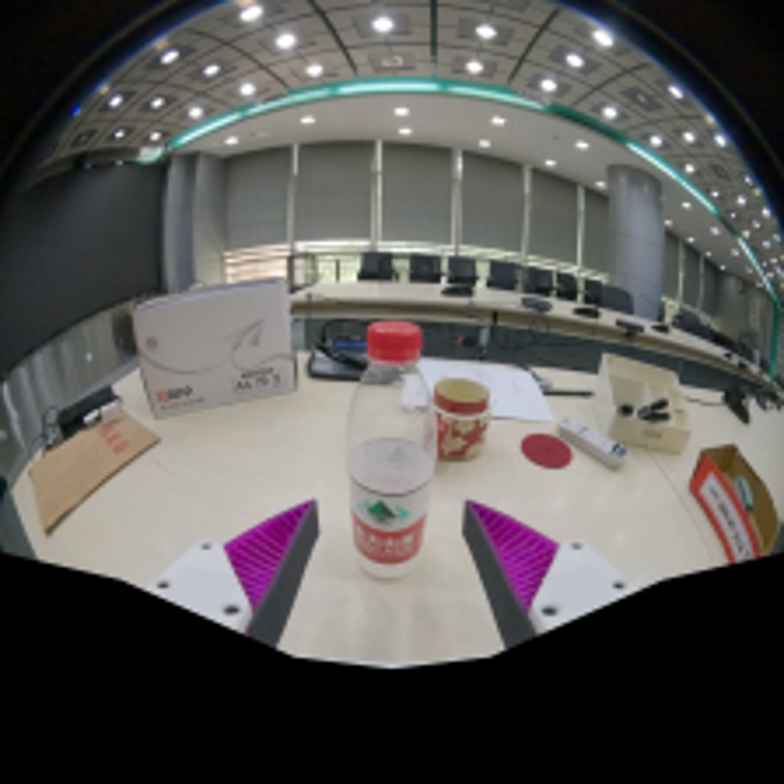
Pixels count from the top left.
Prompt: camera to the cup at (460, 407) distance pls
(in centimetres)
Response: 38.5 centimetres

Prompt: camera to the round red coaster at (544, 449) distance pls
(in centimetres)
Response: 43.6 centimetres

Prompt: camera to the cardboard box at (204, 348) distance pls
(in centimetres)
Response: 46.7 centimetres

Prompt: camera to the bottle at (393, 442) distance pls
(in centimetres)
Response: 18.2 centimetres

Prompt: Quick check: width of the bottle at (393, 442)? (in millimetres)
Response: 57 millimetres

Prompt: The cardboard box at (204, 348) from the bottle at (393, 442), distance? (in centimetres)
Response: 45.4 centimetres

